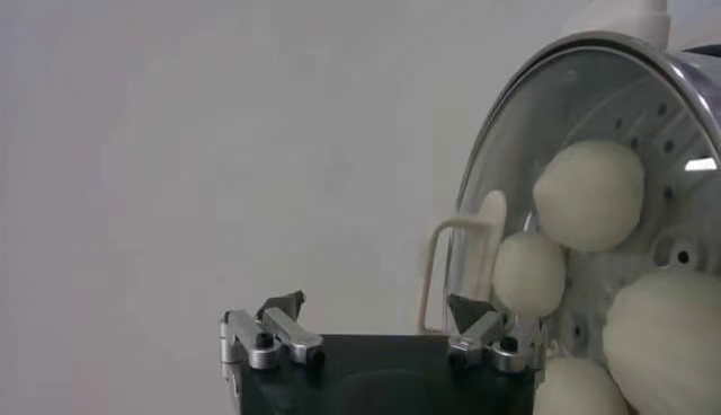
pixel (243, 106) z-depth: 48.8 centimetres
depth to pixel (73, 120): 49.9 centimetres
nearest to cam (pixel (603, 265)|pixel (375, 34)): pixel (603, 265)
